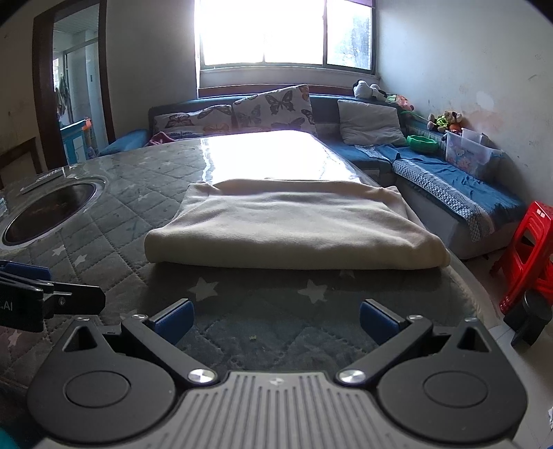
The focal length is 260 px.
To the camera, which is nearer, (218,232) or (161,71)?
(218,232)

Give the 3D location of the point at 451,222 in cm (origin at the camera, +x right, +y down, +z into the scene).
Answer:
(90.9, -9.0, 111.7)

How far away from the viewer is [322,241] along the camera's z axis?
0.695 ft

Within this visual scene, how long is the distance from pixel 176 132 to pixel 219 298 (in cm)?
178.0

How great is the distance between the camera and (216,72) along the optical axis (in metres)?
2.143

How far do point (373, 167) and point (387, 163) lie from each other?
10.9cm

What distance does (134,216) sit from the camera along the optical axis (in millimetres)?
300

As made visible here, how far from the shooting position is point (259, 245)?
0.208 m

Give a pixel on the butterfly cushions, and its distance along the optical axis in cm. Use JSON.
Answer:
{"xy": [272, 107], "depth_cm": 173.5}

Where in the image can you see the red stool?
[532, 249]

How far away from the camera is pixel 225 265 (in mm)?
212

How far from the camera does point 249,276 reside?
214mm

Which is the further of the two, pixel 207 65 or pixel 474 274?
pixel 207 65

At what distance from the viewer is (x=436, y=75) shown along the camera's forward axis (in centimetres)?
160.6

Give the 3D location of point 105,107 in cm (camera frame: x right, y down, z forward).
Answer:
(-142.7, -109.8, 158.4)

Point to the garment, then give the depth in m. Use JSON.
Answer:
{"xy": [290, 227], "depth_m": 0.233}

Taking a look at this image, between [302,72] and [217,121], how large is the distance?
1289 mm

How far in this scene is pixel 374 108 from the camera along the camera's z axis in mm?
1849

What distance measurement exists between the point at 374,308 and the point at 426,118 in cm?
252.2

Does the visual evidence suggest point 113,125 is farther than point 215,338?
Yes
